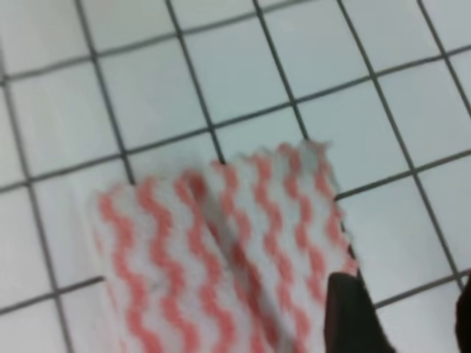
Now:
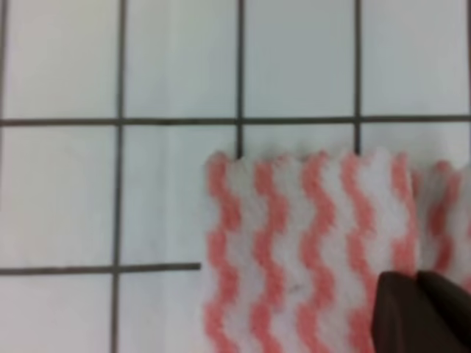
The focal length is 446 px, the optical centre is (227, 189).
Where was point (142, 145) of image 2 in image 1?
[51, 193]
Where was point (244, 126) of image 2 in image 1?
[127, 157]
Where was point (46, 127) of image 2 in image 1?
out of view
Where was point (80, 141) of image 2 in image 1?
[1, 204]
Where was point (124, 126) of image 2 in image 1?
[33, 184]
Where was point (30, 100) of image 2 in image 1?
out of view
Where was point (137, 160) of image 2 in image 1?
[51, 205]
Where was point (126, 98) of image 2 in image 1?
[29, 161]
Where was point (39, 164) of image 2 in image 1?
out of view
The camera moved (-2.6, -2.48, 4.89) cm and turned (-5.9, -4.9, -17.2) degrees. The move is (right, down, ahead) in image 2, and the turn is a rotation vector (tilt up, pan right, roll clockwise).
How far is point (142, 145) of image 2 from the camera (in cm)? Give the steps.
Match in image 1: (51, 193)
Lens distortion: small
Without the rotation = (51, 193) rotated by (5.9, 4.9, 17.2) degrees = (105, 102)
Disparity in y = 102 − 145 = -43 px
Pixels from centre = 102 − 189 = -87 px
Depth = (focal length × move down − pixels from centre × move ahead) ÷ disparity = (446 × (-2.48) − (-87) × 4.89) ÷ (-43) = (-1106.08 − (-425.43)) ÷ (-43) = -680.65 ÷ (-43) = 15.8 cm
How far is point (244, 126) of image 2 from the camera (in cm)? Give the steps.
Match in image 1: (127, 157)
Lens distortion: small
Without the rotation = (127, 157) rotated by (5.9, 4.9, 17.2) degrees = (185, 89)
Disparity in x = 185 − 244 = -59 px
Pixels from centre = 185 − 227 = -42 px
Depth = (focal length × move right − pixels from centre × move ahead) ÷ disparity = (446 × (-2.6) − (-42) × 4.89) ÷ (-59) = (-1159.6 − (-205.38)) ÷ (-59) = -954.22 ÷ (-59) = 16.2 cm
